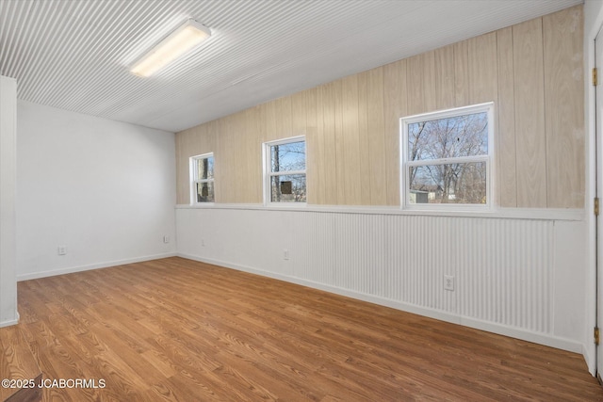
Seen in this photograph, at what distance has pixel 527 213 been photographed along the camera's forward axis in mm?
2398

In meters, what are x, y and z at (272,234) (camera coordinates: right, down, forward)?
(-0.44, 0.52, 4.44)

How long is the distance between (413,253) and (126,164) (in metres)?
5.42

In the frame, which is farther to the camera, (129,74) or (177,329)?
(129,74)

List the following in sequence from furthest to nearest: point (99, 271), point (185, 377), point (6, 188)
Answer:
point (99, 271)
point (6, 188)
point (185, 377)

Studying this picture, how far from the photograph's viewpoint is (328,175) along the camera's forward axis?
376 cm

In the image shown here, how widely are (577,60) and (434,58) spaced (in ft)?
3.55

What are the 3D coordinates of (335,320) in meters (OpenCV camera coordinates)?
(0.34, 1.18, 2.85)

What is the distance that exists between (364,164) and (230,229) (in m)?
2.84

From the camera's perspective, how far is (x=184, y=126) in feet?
19.5

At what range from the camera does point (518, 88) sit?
2441 millimetres

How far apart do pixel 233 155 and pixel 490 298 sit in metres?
4.17

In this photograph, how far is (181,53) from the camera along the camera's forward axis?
2854 millimetres

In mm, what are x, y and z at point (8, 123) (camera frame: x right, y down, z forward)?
(-2891, -763, 2852)

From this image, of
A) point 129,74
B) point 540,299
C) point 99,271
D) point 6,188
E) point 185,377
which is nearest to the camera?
point 185,377

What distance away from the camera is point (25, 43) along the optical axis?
8.87 feet

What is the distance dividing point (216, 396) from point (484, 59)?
134 inches

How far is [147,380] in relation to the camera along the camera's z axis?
76.2 inches

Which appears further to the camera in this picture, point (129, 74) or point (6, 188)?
point (129, 74)

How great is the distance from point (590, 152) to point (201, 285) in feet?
14.2

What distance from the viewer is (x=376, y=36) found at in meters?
2.64

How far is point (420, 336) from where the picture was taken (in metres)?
2.50

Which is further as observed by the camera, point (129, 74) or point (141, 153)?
point (141, 153)
